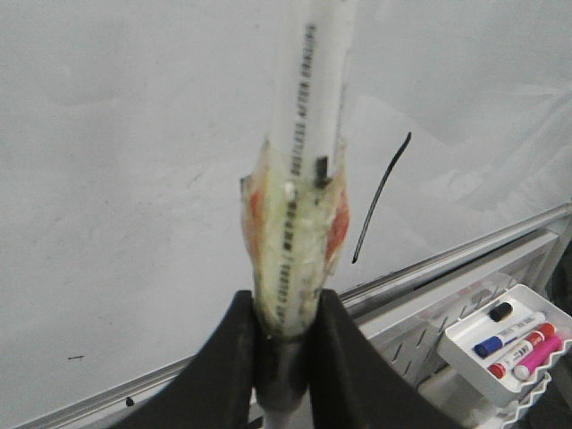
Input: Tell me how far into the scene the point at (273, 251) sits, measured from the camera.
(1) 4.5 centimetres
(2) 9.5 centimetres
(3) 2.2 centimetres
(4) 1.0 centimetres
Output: 2
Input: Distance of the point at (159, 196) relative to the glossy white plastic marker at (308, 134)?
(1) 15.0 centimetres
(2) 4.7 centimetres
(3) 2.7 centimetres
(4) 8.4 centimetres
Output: 4
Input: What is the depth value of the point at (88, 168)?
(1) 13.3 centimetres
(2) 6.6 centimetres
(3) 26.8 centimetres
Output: 1
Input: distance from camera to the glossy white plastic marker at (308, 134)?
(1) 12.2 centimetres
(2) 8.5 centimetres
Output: 2
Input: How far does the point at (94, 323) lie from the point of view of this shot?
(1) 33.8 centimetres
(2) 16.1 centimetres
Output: 2
